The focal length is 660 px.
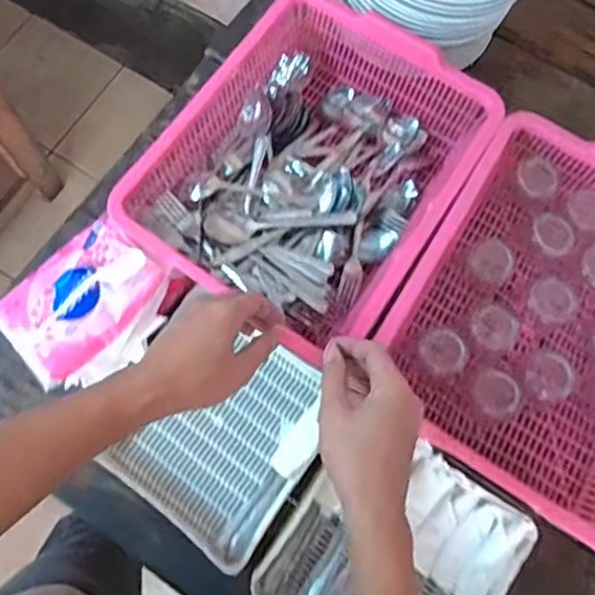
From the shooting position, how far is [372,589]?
1.563 feet

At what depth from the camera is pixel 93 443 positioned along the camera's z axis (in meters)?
0.47

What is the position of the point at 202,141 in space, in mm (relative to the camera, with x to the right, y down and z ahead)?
(-116, -191, 782)

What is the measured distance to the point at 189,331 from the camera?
0.53 m

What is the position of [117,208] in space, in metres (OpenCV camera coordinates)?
(-0.194, -0.097, 0.697)

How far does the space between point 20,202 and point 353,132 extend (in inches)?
34.27

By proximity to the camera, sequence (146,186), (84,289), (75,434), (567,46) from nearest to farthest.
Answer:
(75,434), (84,289), (146,186), (567,46)

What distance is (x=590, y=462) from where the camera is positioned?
765 mm

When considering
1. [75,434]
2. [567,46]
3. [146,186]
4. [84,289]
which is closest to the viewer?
[75,434]

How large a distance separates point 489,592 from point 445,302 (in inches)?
11.84

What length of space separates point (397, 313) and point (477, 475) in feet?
0.63

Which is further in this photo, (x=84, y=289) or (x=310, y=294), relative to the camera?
(x=310, y=294)

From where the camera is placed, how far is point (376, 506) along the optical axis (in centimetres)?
49.7

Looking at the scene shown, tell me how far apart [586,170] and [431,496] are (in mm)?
399

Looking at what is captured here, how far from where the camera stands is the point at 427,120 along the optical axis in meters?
0.83

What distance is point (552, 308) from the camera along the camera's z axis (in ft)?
2.35

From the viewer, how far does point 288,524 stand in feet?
2.30

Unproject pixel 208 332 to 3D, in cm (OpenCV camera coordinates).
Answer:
(-7.1, 2.6, 53.2)

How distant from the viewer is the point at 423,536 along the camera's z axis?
725mm

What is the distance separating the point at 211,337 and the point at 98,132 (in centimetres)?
125.4

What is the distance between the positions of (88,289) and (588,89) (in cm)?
71.6

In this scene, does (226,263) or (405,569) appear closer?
(405,569)
